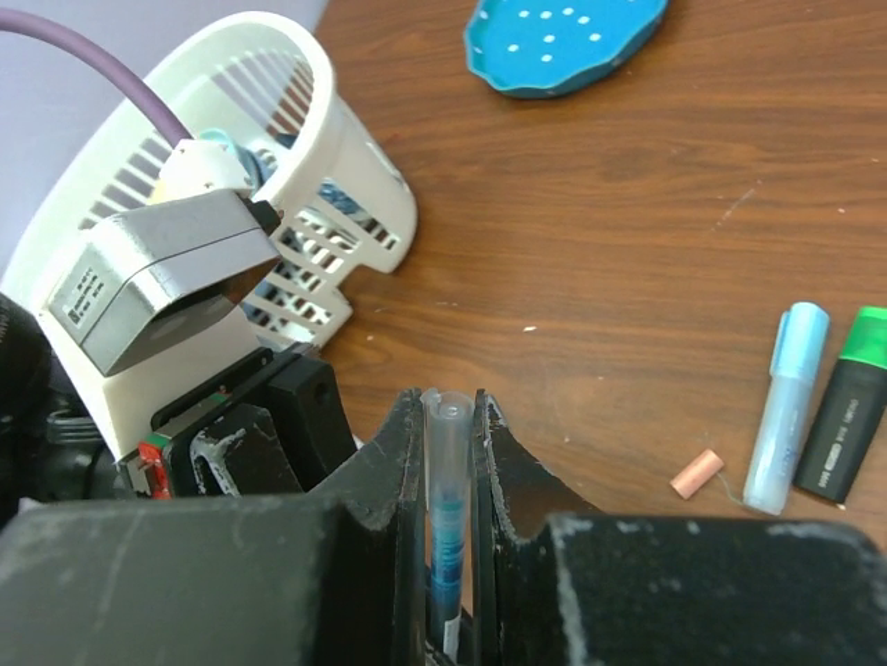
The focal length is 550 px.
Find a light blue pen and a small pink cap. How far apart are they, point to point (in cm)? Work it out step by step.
Light blue pen: pixel (783, 403), depth ≈ 29.0 cm
Small pink cap: pixel (696, 473), depth ≈ 30.8 cm
Gap in the image plane ≈ 5.7 cm
Depth gap = 30.8 - 29.0 = 1.8 cm
Distance = √(gap in the image plane² + depth gap²) = √(5.7² + 1.8²) = 6.0 cm
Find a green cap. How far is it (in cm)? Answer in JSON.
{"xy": [866, 337], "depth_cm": 28.4}
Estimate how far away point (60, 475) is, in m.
0.19
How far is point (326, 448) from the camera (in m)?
0.18
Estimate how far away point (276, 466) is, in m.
0.16
